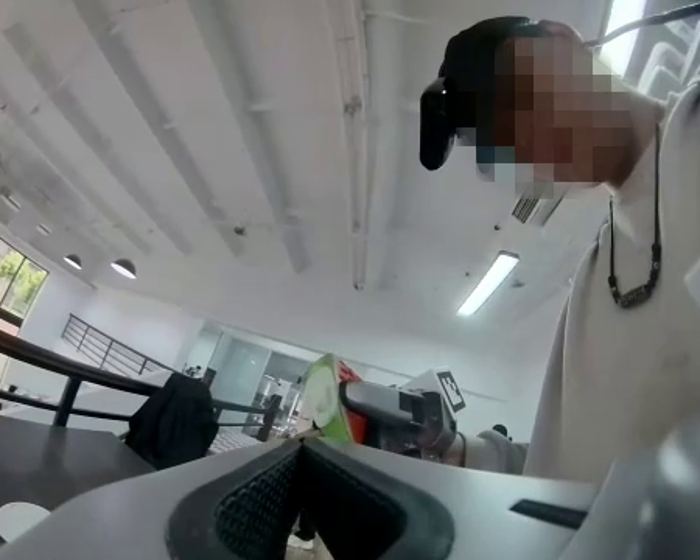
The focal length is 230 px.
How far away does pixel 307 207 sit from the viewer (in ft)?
10.862

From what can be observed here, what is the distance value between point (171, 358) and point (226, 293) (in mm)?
1852

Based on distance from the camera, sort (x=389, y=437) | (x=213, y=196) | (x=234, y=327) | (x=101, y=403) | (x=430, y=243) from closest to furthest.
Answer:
(x=389, y=437) → (x=101, y=403) → (x=430, y=243) → (x=213, y=196) → (x=234, y=327)

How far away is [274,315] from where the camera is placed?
4166mm

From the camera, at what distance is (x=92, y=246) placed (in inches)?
166.62

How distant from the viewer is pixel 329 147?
2.490m

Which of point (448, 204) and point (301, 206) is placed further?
point (301, 206)

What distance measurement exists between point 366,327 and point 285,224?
2.114m

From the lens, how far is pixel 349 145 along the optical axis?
7.048 ft

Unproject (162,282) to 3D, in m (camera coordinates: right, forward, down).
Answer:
(-4.589, 4.698, -0.106)

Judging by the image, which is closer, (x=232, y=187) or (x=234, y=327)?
(x=232, y=187)

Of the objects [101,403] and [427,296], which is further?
[427,296]

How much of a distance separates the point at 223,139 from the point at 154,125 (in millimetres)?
1045

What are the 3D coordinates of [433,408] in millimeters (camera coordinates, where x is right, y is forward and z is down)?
(95, 230, 134)

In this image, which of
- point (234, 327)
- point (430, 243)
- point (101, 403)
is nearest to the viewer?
point (101, 403)

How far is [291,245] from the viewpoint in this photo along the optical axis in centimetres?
389.4

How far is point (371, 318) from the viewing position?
3.984 meters

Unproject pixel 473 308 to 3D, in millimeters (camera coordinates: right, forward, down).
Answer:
(1516, 2785, 310)

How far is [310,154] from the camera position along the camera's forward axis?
262.4 cm

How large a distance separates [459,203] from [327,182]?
1.538m

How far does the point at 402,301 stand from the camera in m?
4.100

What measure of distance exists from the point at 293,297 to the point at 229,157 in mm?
2583

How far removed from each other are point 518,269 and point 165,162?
515.8 centimetres
